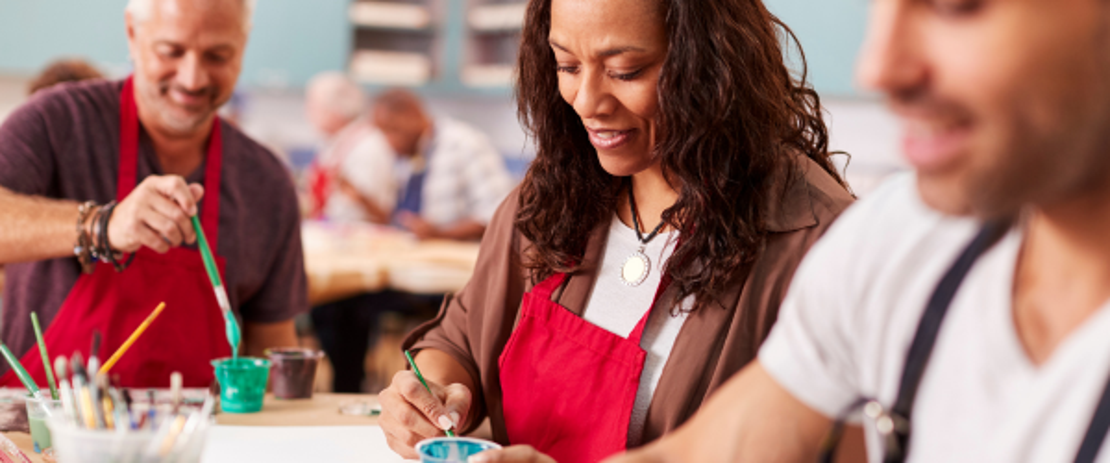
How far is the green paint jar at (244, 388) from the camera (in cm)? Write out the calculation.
Opposite edges: (210, 363), (270, 363)
Real size across the view ≈ 10.3 cm
Apparent size = 270 − 210 = 60 px
Focal length ≈ 930 px
Distance from the camera = focal length × real size / apparent size = 930 × 10.3 / 60 = 159.7 cm
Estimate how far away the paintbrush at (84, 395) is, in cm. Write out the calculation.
Opposite edges: (90, 358), (90, 429)
Real size across the view ≈ 7.1 cm
Apparent size = 429 − 358 = 71 px
Distance from the camera = focal length × real size / apparent size = 930 × 7.1 / 71 = 93.0 cm
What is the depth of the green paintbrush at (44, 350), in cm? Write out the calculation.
Opposite edges: (32, 310), (56, 399)
Real size across the view ≈ 13.4 cm
Apparent size = √((56 − 32)² + (399 − 310)²) = 92 px
Distance from the camera = focal length × real size / apparent size = 930 × 13.4 / 92 = 135.5 cm
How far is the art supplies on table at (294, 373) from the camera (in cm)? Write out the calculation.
Opposite edges: (266, 355), (323, 355)
Real size across the view ≈ 10.6 cm
Apparent size = 323 − 266 = 57 px
Distance from the camera = focal length × real size / apparent size = 930 × 10.6 / 57 = 172.9 cm
